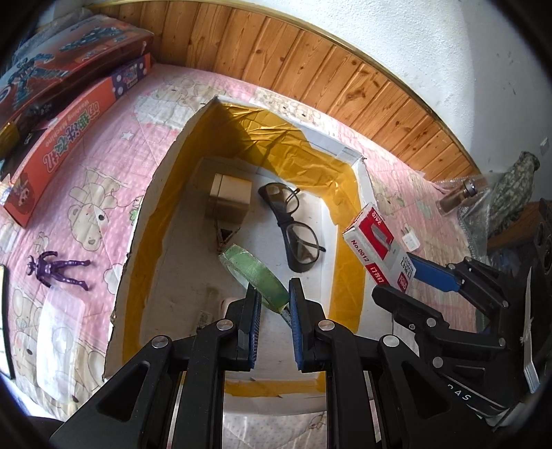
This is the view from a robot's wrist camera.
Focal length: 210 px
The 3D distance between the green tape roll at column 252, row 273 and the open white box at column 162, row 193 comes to 5.1 inches.
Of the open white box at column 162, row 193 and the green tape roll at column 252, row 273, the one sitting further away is the open white box.
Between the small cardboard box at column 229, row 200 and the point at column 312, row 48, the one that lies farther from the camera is the point at column 312, row 48.
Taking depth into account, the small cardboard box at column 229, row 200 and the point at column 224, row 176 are 1.4 inches apart.
